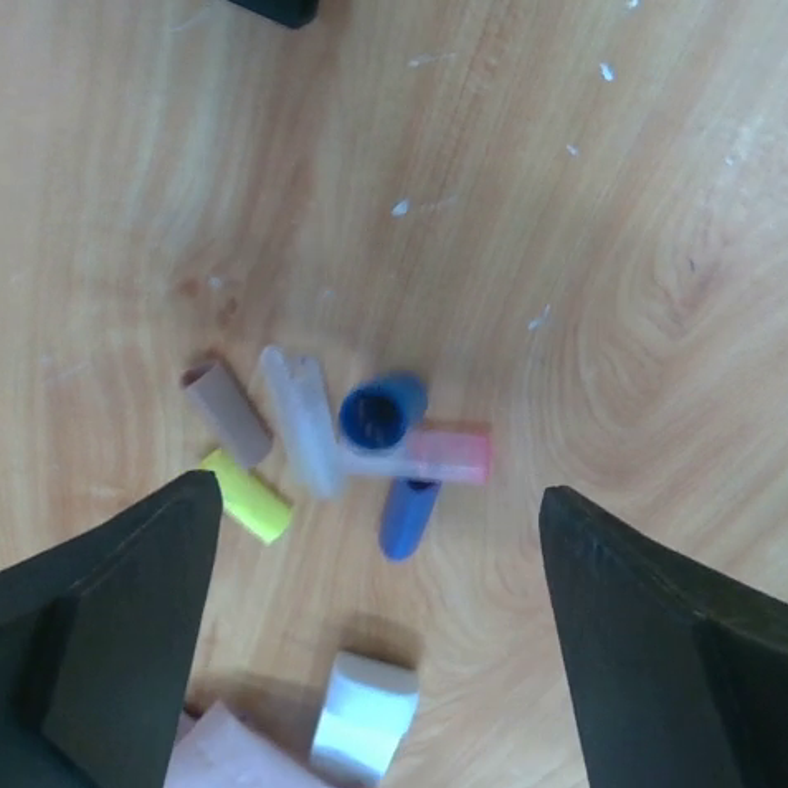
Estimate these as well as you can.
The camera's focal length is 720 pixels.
The yellow cap near <256, 507> lies ahead of the gripper tips, along the gripper axis, by 1.1 in.
The left-right offset of the yellow cap near <256, 507> with respect to the end effector is 1.4 in left.
